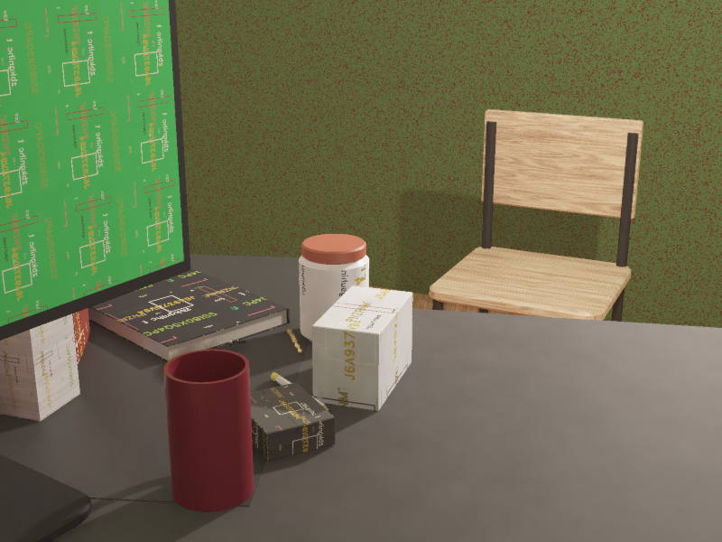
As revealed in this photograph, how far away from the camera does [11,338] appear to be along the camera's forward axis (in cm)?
91.8

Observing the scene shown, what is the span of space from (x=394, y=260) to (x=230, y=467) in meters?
3.023

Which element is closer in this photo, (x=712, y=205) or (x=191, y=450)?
(x=191, y=450)

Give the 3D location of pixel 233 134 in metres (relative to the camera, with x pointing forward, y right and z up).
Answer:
(3.940, -0.510, 0.546)

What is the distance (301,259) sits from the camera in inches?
43.51

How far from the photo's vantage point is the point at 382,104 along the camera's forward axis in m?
3.625

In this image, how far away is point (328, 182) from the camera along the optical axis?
3.818 m

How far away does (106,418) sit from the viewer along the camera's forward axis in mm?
944

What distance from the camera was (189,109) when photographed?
3.995 meters

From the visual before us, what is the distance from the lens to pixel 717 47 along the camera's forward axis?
3.082 metres

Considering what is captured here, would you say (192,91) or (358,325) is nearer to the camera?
(358,325)

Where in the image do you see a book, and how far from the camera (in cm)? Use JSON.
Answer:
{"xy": [187, 314], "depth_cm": 114.9}

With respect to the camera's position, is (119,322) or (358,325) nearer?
(358,325)

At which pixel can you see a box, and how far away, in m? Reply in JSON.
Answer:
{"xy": [289, 422], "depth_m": 0.877}

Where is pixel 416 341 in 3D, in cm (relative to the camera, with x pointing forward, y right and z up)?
(112.8, 6.3, -8.0)

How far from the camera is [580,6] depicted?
3223 mm

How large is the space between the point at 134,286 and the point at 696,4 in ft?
8.711

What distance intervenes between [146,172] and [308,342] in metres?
0.328

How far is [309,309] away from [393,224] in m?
2.662
